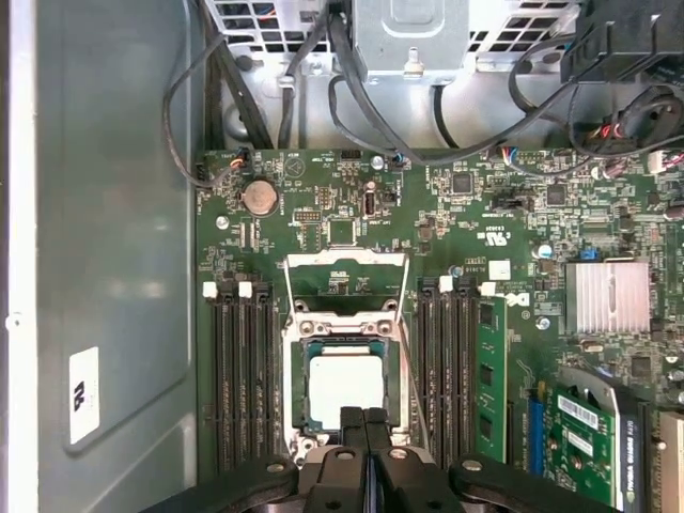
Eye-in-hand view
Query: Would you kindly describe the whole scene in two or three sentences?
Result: The view looks down into an open computer with a green motherboard, and the processor socket's metal frame is raised with a processor inside. Dark memory slots stand on both sides of the socket, a silver heatsink sits to the right, and black cables run along the top. A black gripper reaches in from the bottom edge, and a grey metal panel fills the left side.
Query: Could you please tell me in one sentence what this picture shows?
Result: It shows the inside of an open computer case, with a black gripper reaching over the processor socket on a green motherboard.
Query: Okay, the green card near column 583, row 438 versus the finned heatsink near column 608, row 298: which one's closer to the camera?
Result: Closer: the green card
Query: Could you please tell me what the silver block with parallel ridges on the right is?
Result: A finned heatsink.
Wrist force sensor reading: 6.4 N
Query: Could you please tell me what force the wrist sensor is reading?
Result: The wrist force sensor is reading 6.4 N.
